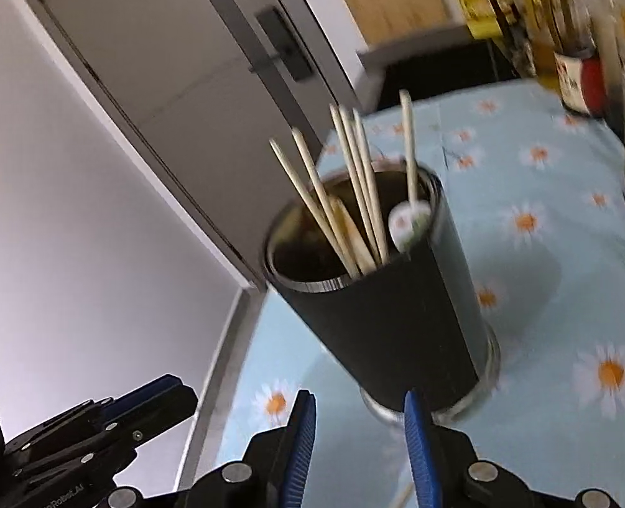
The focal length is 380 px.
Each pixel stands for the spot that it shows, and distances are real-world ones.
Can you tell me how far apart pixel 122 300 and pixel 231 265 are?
664mm

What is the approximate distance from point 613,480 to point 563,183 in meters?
0.318

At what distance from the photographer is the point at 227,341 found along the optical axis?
181.1cm

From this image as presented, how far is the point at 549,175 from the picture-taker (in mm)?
375

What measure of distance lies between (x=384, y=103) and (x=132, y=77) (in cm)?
105.1

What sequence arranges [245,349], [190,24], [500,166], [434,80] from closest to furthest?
1. [500,166]
2. [434,80]
3. [190,24]
4. [245,349]

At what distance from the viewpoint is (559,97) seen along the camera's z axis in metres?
0.484

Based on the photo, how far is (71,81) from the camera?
1251 millimetres

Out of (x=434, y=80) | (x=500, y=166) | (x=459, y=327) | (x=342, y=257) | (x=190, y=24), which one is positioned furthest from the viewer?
(x=190, y=24)

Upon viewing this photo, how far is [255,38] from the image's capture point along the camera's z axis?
1105 millimetres

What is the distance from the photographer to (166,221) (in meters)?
1.659

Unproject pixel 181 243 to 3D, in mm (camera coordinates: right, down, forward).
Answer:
(-609, -61, 1714)

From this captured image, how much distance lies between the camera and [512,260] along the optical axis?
1.060ft

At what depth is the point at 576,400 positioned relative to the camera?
206mm

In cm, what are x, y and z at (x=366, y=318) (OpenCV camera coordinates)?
(2.6, 3.1, 18.0)

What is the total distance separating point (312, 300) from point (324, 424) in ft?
0.567

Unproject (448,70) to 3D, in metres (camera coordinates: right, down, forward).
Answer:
(0.359, -0.528, 0.938)

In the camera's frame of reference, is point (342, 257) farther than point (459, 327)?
Yes

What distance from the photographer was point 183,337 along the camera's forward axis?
160.5 cm

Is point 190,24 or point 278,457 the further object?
point 190,24

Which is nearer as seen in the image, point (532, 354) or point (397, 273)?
point (397, 273)

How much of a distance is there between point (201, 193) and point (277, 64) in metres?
0.703

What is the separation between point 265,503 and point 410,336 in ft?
0.455
